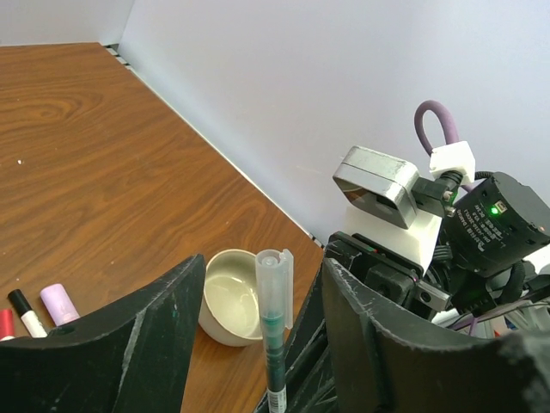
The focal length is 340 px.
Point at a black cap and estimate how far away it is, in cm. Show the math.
Pixel: (15, 297)
Edge pixels: (12, 290), (26, 312)
Span in the image = sqrt((26 - 12)**2 + (312 - 290)**2) = 26 px
Physical span ~ 3.0 cm
Depth = focal length * physical span / span in the image = 340 * 3.0 / 26 = 39.2 cm
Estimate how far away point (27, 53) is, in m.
0.599
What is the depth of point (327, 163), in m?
0.752
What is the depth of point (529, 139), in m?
0.587
